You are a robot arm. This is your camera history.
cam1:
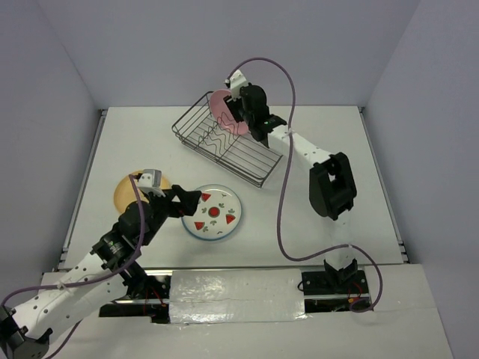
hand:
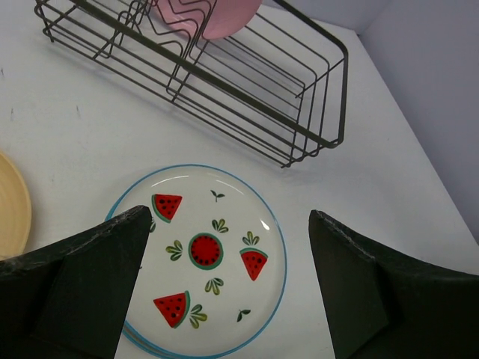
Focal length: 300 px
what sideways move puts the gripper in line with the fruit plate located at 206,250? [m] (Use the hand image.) 0.033 m left
